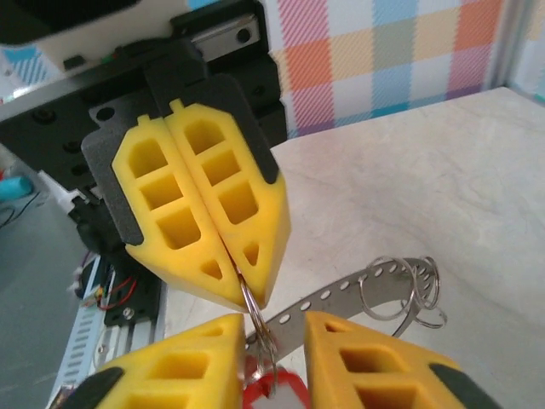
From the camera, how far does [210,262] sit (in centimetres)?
9.5

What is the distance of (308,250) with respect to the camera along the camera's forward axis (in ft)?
1.535

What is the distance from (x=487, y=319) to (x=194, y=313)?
0.335 metres

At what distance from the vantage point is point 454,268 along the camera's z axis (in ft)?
1.323

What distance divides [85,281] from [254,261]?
49.8 cm

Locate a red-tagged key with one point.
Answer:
(273, 393)

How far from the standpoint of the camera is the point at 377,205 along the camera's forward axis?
506mm

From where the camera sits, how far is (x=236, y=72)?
135 mm

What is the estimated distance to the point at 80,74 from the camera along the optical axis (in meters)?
0.108

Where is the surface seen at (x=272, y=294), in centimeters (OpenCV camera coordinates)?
(0.6, 11.2, 42.4)

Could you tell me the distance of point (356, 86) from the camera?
710 mm

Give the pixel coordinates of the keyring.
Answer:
(257, 320)

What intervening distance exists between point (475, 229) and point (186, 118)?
1.494ft

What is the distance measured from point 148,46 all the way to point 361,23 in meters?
0.634

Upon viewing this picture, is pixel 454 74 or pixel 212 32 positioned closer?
pixel 212 32

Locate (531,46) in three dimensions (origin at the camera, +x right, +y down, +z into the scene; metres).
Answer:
(0.523, -0.316, 0.660)

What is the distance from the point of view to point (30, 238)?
23.85 inches

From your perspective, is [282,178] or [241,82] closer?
[282,178]

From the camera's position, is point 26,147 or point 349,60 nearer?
point 26,147
